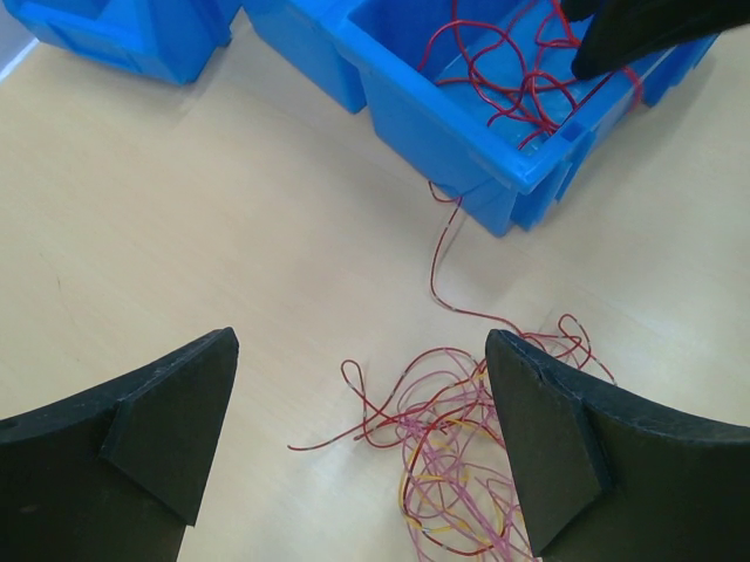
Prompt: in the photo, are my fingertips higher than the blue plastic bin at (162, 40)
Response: no

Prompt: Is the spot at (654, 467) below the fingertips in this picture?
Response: yes

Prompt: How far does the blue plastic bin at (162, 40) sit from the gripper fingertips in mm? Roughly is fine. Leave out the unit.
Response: 304

